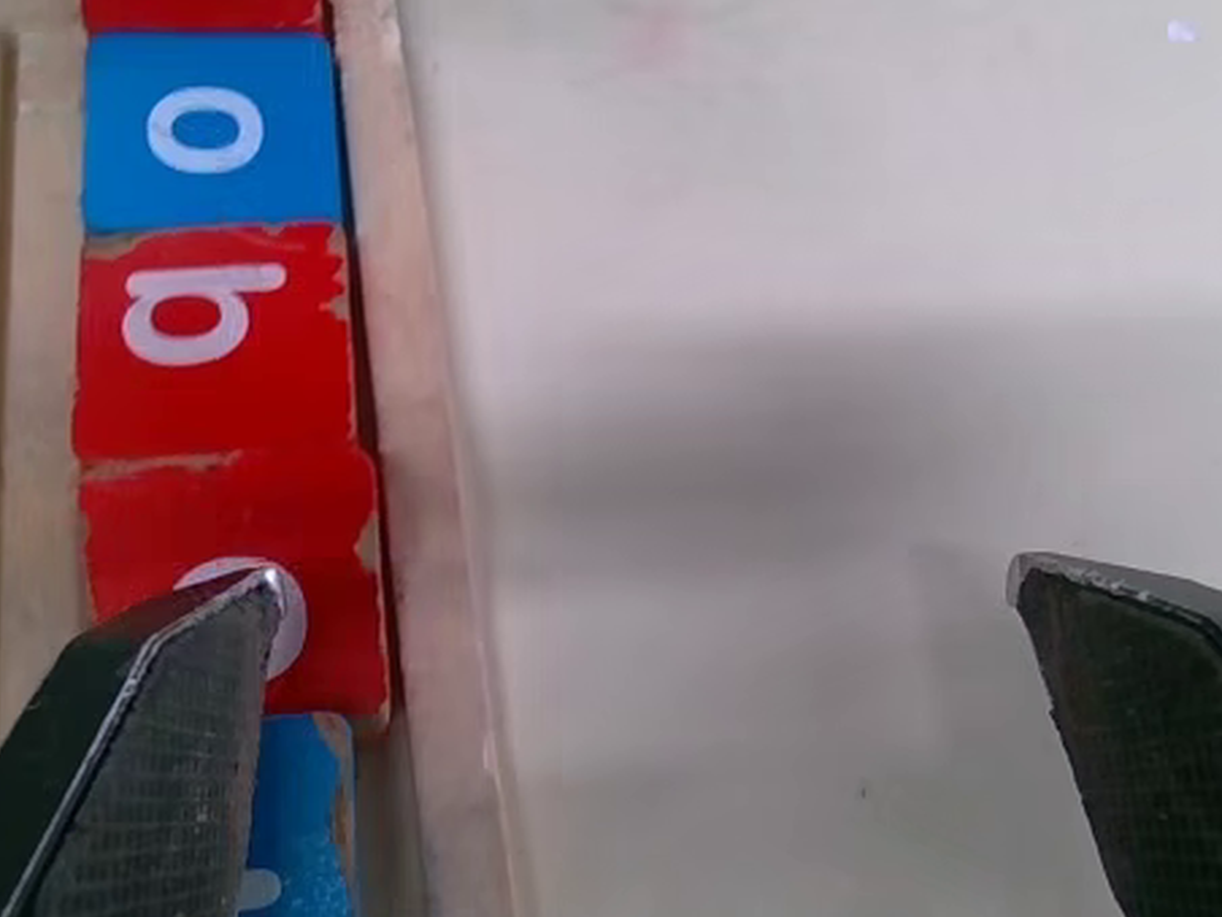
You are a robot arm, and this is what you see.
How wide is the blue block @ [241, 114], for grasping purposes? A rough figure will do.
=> Looks like 3 centimeters.
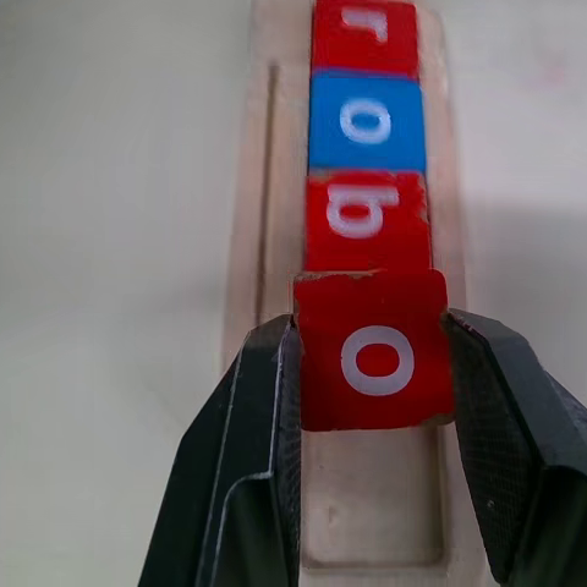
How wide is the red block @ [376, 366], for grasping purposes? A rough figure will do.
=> Looks like 3 centimeters.
